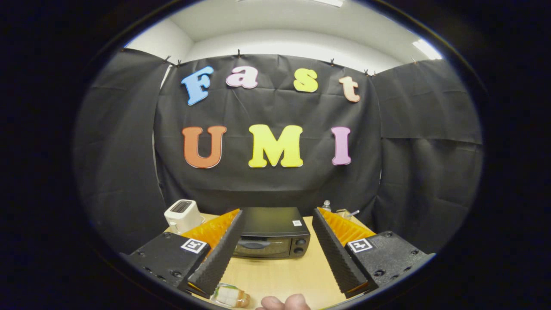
### The toaster oven near (272, 232) is how far from the camera? Tell me briefly.
The toaster oven near (272, 232) sits about 15.8 inches away.

### From this vantage point, how far off is the surface at (242, 163)? Tell me briefly.
32.7 inches from the camera.

### Distance of the toaster oven near (272, 232) relative to the surface at (338, 75)? Tell me briefly.
Estimated: 52.4 inches.

### Length of the straight line joining the surface at (332, 148) and the white pop-up toaster near (182, 215)? Tell me briefly.
Roughly 39.0 inches in a straight line.

